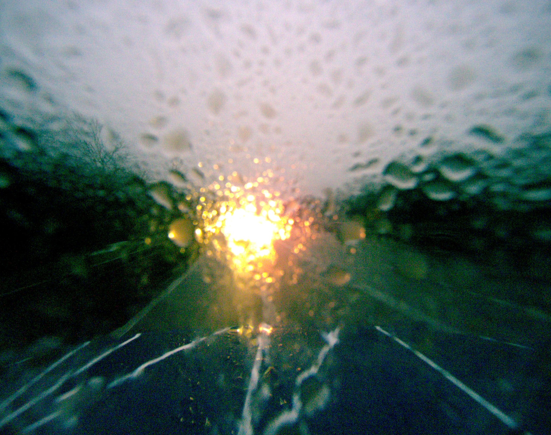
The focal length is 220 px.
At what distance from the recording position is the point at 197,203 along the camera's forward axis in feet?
148

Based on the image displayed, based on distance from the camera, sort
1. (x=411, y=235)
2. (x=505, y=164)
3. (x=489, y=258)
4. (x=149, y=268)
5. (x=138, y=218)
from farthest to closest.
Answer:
(x=505, y=164)
(x=138, y=218)
(x=411, y=235)
(x=489, y=258)
(x=149, y=268)

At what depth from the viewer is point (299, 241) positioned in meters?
14.5

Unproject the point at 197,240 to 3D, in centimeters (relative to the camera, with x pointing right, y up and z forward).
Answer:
(-476, -138, 1289)

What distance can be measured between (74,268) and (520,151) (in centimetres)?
5194

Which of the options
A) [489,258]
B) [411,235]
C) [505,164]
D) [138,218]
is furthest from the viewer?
[505,164]

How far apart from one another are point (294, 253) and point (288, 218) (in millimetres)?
39319

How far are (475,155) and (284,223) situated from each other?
117 feet

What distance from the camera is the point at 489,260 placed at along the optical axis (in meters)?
9.10

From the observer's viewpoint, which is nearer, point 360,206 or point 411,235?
point 411,235

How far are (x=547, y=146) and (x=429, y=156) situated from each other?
45.0 ft

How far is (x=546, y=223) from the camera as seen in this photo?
28.1 meters

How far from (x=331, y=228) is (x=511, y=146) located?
41.0 metres

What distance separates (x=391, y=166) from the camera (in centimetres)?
4568

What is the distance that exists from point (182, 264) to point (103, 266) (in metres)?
2.20

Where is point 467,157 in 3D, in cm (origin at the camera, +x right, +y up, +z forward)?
(3447, 1076, 4006)

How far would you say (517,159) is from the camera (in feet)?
113

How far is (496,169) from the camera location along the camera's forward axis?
36.4m

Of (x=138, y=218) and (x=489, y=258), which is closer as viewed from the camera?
(x=489, y=258)

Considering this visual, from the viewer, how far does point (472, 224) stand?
112 feet

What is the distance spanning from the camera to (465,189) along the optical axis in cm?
3673

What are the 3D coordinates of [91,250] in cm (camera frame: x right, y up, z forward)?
(-1099, -199, 1247)

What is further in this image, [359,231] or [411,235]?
[359,231]
